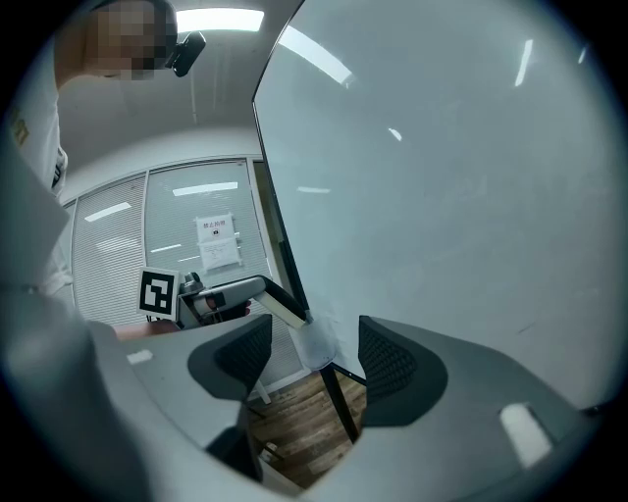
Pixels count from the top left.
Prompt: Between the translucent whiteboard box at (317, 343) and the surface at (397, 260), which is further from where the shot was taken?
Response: the translucent whiteboard box at (317, 343)

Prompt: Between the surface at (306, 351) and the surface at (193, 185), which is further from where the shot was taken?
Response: the surface at (193, 185)

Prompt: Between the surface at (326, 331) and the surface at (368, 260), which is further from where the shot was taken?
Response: the surface at (326, 331)

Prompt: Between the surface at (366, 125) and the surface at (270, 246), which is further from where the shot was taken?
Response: the surface at (270, 246)

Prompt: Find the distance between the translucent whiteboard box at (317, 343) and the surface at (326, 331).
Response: roughly 2.7 centimeters

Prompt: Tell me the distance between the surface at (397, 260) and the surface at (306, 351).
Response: roughly 22.3 centimeters

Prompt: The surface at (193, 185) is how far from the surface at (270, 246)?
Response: roughly 97.3 centimeters

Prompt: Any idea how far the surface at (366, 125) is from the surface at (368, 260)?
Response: roughly 15.8 centimeters

